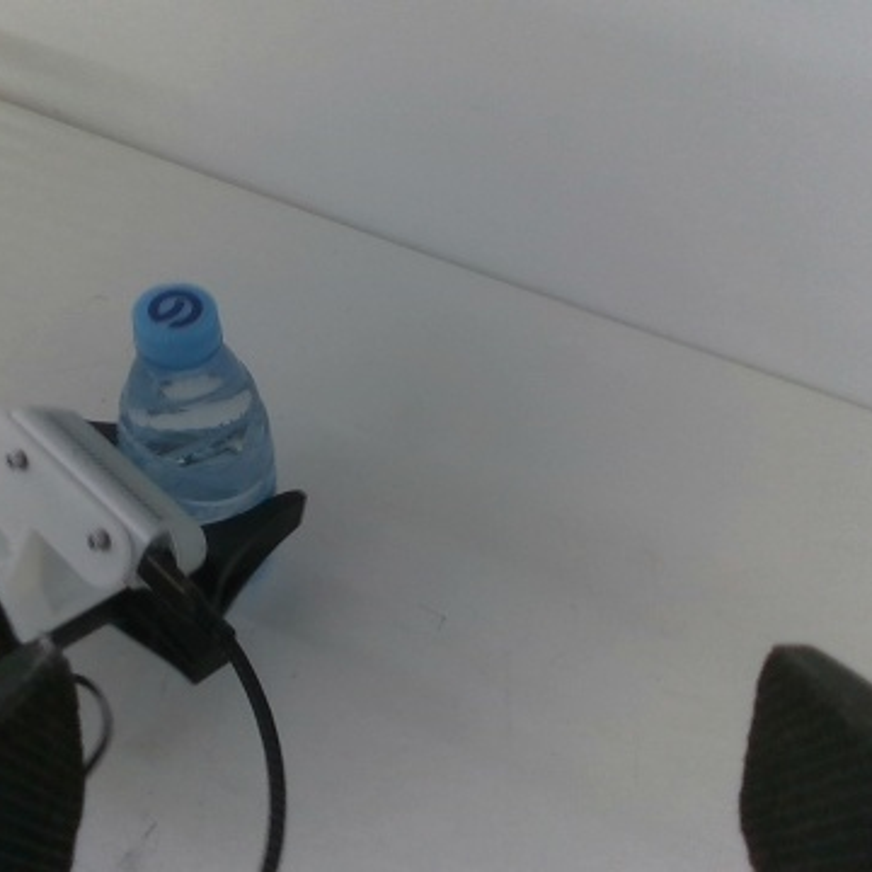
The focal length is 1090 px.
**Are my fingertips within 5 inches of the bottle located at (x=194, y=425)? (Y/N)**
N

